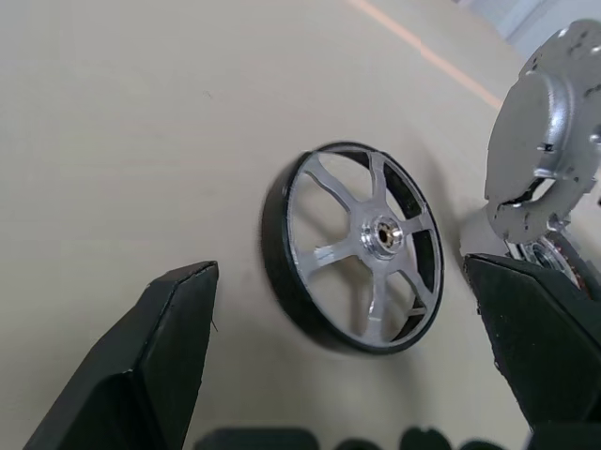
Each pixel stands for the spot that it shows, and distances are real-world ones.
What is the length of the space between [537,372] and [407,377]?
6.6cm

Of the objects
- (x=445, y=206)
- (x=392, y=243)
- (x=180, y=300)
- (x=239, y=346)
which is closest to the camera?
(x=180, y=300)

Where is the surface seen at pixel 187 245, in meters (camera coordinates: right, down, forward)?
(-0.035, 0.005, 0.114)

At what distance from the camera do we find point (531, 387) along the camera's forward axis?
0.249 feet

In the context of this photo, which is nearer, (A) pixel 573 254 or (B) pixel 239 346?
(B) pixel 239 346

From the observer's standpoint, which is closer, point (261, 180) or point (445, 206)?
point (261, 180)

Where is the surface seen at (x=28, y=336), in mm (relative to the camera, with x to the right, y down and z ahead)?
(-62, 24, 83)

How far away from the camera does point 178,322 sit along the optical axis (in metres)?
0.073

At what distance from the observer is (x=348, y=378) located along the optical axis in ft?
0.396

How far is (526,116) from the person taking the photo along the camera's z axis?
153 millimetres

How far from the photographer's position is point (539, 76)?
0.148 metres

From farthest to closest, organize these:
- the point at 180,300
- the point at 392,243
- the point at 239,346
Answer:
the point at 392,243 → the point at 239,346 → the point at 180,300

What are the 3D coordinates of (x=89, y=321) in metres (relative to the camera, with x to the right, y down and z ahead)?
(-0.052, 0.023, 0.090)

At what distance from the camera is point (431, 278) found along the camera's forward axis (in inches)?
6.03

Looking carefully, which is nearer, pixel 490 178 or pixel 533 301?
pixel 533 301

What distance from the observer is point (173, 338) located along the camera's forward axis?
0.232 ft

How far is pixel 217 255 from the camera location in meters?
0.117

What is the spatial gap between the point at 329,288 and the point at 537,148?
0.099 metres

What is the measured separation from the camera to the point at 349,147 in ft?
0.512

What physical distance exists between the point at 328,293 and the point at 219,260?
41 millimetres

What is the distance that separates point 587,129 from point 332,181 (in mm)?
93

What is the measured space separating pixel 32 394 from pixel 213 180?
0.080 m

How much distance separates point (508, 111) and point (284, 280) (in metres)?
0.132
